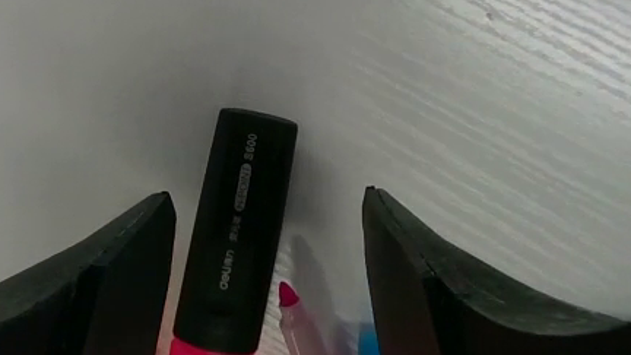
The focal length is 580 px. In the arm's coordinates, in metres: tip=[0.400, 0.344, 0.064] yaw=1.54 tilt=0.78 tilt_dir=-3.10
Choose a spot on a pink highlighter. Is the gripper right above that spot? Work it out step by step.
Pink highlighter: at (241, 208)
Where the gripper would land: (275, 185)
Error right in the image ≈ -0.011 m
Error up in the image ≈ -0.007 m
Image right, in the arm's axes = (cos(yaw), sin(yaw)) = (cos(1.54), sin(1.54)) = (0.031, 1.000)
Image up, in the arm's axes = (-sin(yaw), cos(yaw)) = (-1.000, 0.031)
Move = error right × image right + error up × image up = -0.011 × (0.031, 1.000) + (-0.007) × (-1.000, 0.031) = (0.007, -0.011) m
Target = tip + move = (0.400, 0.344) + (0.007, -0.011) = (0.407, 0.333) m
Distance to move = √(0.007² + (-0.011)²) = 0.013 m
Lined up (within 0.02 m)? 0.013 < 0.02, so yes
